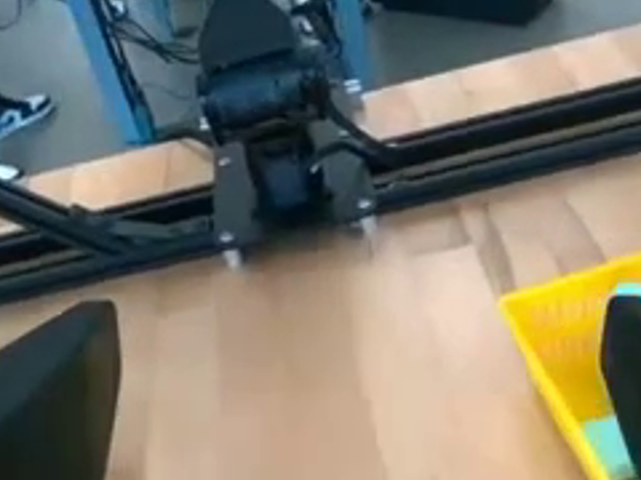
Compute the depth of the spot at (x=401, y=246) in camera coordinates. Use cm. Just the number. 63.5
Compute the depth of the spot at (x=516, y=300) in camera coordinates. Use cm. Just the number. 49.0
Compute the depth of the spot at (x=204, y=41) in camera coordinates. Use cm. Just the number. 58.1
